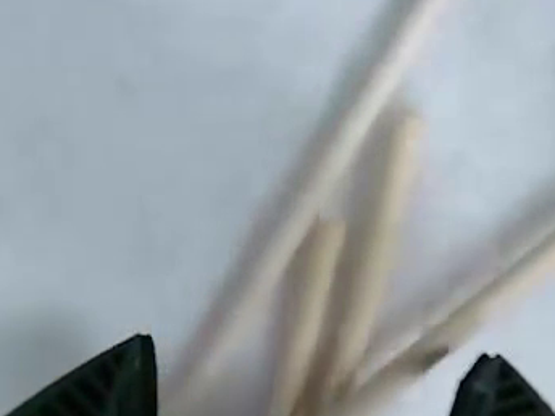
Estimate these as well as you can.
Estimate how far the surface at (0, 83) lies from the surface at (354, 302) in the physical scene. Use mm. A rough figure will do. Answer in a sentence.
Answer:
Between the surface at (354, 302) and the surface at (0, 83), the distance is 84 millimeters.
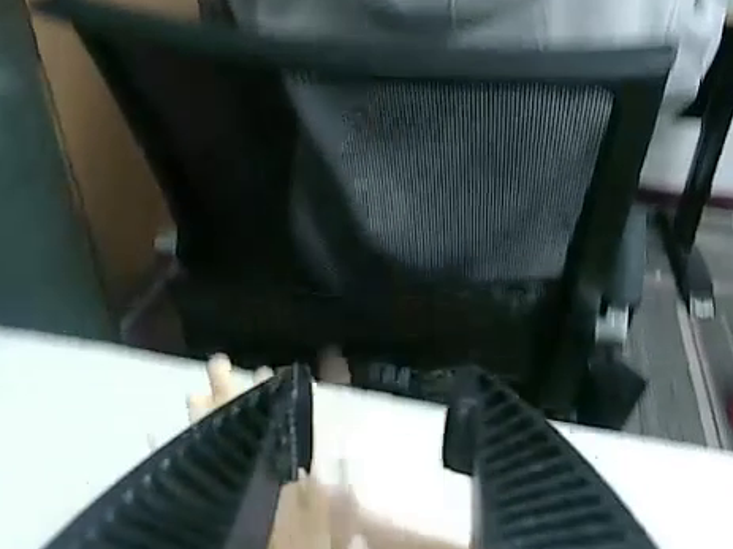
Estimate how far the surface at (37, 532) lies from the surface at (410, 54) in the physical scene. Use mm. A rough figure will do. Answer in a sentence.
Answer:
Between the surface at (410, 54) and the surface at (37, 532), the distance is 374 millimeters.
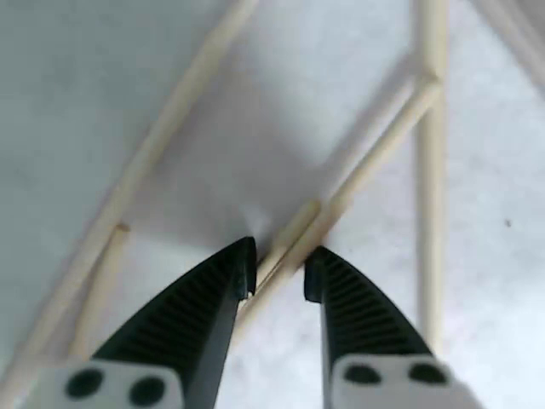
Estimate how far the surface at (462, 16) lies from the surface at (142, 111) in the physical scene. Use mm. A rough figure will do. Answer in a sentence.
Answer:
Between the surface at (142, 111) and the surface at (462, 16), the distance is 96 millimeters.
